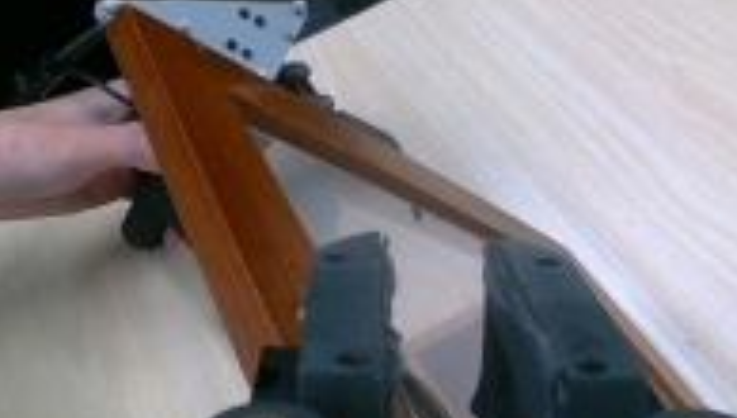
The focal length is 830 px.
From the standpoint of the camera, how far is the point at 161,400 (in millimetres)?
388

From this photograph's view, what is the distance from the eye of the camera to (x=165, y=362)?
0.403 meters

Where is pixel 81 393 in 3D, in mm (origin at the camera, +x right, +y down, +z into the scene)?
(-142, 92, 402)

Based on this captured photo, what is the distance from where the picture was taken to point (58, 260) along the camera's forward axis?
1.557 ft

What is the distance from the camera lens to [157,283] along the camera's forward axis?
44.2cm

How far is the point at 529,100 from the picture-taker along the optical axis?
46.8 cm

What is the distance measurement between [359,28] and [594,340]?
0.493 meters

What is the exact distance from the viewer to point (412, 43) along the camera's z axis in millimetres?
529

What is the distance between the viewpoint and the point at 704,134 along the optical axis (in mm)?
416

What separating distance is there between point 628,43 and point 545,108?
0.220ft

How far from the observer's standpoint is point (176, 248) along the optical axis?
456 millimetres

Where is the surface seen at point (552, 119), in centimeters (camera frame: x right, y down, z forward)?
(10.0, -4.8, 45.3)

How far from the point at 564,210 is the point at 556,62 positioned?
11.3 centimetres

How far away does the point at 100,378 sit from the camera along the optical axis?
407 millimetres

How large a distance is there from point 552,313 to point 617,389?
0.013 m

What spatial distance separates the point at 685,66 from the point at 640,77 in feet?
0.080

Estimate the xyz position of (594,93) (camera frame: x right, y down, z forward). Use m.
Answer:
(0.124, -0.063, 0.457)

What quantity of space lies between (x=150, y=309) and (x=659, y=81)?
297 mm
